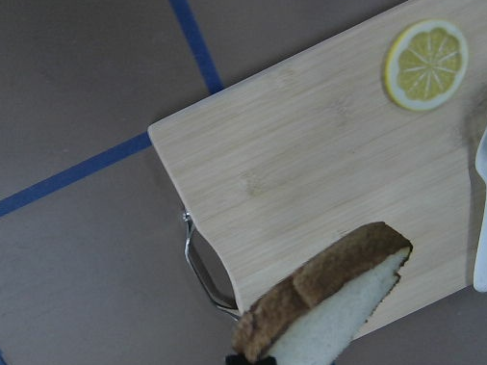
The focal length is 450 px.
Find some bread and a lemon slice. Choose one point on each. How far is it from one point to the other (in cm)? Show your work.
Bread: at (308, 318), depth ≈ 16.6 cm
Lemon slice: at (425, 64), depth ≈ 30.4 cm
Difference in the image plane ≈ 17.9 cm
Depth difference = 30.4 − 16.6 = 13.8 cm
Total distance = √(difference in the image plane² + depth difference²) = √(17.9² + 13.8²) = 22.6 cm
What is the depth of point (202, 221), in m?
0.323
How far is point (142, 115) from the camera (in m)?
0.297
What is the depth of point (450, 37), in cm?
30.0
